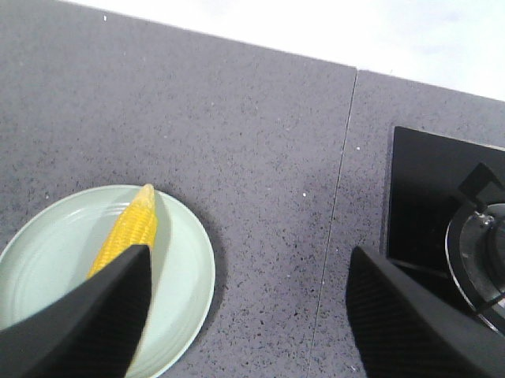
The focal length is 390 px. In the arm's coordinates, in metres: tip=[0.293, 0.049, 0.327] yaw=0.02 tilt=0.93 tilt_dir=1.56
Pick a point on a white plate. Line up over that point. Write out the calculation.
White plate: pixel (48, 257)
Going straight down, the gripper lands at: (234, 367)
Gap right in the picture ~ -0.180 m
Gap up in the picture ~ 0.093 m
Picture right, in the arm's axes = (cos(yaw), sin(yaw)) = (cos(0.02), sin(0.02)) = (1.000, 0.020)
Picture up, in the arm's axes = (-sin(yaw), cos(yaw)) = (-0.020, 1.000)
Move = gap right * picture right + gap up * picture up = -0.180 * (1.000, 0.020) + 0.093 * (-0.020, 1.000) = (-0.182, 0.089) m
Goal = tip + move = (0.293, 0.049) + (-0.182, 0.089) = (0.111, 0.138) m
Distance to move = sqrt((-0.182)**2 + 0.089**2) = 0.203 m
Lined up to begin with (within 0.02 m)? 0.203 >= 0.02, so no
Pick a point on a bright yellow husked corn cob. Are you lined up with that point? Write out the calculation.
Bright yellow husked corn cob: pixel (136, 226)
Going straight down, the gripper lands at: (234, 367)
Gap right in the picture ~ -0.095 m
Gap up in the picture ~ 0.112 m
Picture right, in the arm's axes = (cos(yaw), sin(yaw)) = (cos(0.02), sin(0.02)) = (1.000, 0.020)
Picture up, in the arm's axes = (-sin(yaw), cos(yaw)) = (-0.020, 1.000)
Move = gap right * picture right + gap up * picture up = -0.095 * (1.000, 0.020) + 0.112 * (-0.020, 1.000) = (-0.097, 0.110) m
Goal = tip + move = (0.293, 0.049) + (-0.097, 0.110) = (0.196, 0.159) m
Distance to move = sqrt((-0.097)**2 + 0.110**2) = 0.147 m
Lined up (within 0.02 m)? 0.147 >= 0.02, so no
